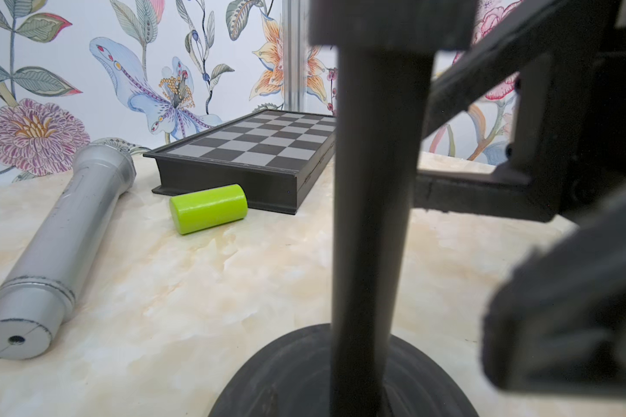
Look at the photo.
How long is the green cylinder physically, in m? Answer: About 0.059 meters
For a two-finger grasp, how wide is the green cylinder, in m? Answer: About 0.028 meters
Next: the green cylinder or the chessboard box, which is closer to the camera? Answer: The green cylinder
